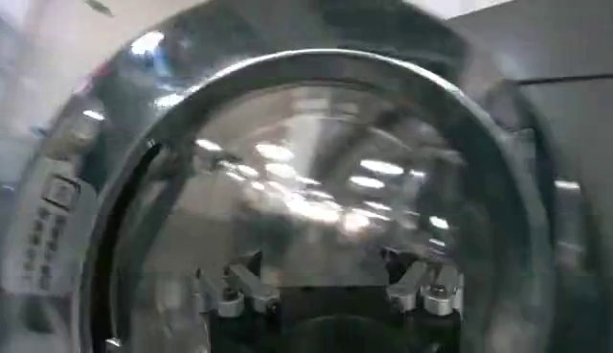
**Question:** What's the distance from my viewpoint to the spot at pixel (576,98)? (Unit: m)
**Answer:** 0.397 m

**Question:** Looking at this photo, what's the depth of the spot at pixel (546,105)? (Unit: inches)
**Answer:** 16.4 in

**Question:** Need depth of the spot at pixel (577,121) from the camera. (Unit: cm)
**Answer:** 39.1 cm

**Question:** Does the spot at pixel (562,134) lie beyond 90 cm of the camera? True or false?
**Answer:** false

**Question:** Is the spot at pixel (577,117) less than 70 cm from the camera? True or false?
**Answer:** true

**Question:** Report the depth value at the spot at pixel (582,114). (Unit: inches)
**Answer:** 15.3 in

